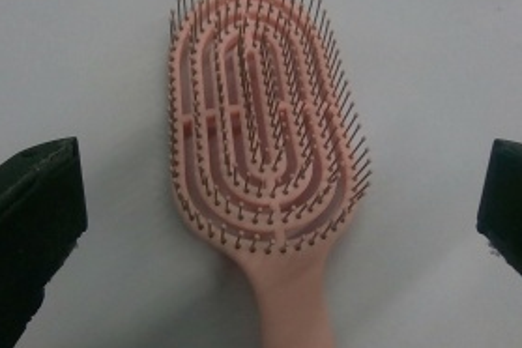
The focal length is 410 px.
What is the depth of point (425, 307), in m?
0.15
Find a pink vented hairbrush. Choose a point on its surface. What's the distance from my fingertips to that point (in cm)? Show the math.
Where the fingertips would meet: pixel (279, 152), depth ≈ 11.4 cm
Pink vented hairbrush: pixel (270, 161), depth ≈ 15.6 cm
Forward = object depth − fingertip depth = 15.6 − 11.4 = 4.2 cm
Right of the fingertips ≈ 0.0 cm
Down from the fingertips ≈ 0.6 cm
Total distance = √(forward² + right² + down²) = √(4.2² + 0.0² + 0.6²) = 4.2 cm
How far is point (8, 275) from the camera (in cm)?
6.4
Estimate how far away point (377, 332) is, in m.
0.14
